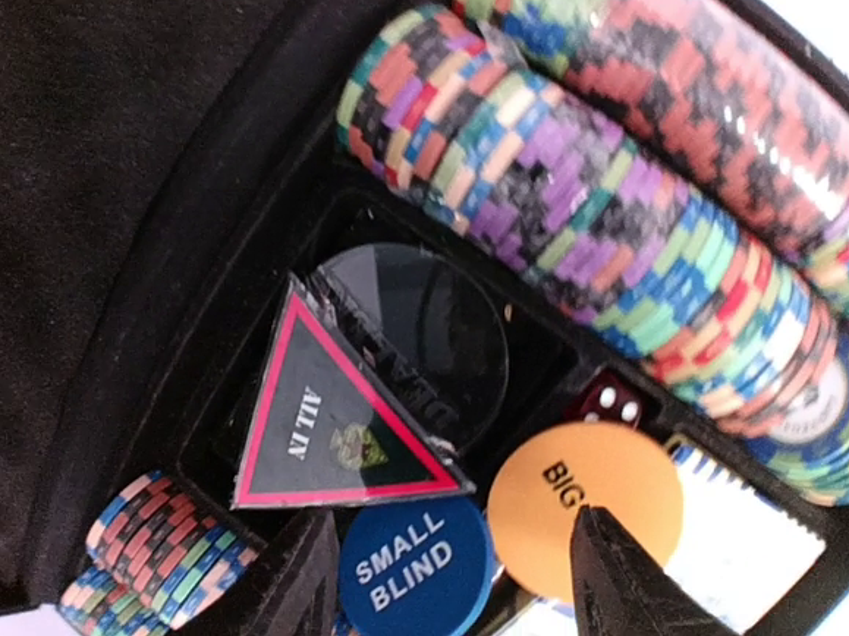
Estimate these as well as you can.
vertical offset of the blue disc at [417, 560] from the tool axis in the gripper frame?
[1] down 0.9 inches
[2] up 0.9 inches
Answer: 1
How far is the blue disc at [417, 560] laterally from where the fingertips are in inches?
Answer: left 0.4 inches
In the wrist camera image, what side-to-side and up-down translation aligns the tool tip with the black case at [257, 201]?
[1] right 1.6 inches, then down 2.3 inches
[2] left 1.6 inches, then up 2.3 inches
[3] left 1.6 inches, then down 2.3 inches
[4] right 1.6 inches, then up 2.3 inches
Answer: 2
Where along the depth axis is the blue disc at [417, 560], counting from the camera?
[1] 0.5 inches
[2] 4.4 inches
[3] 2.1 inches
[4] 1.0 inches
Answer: 2
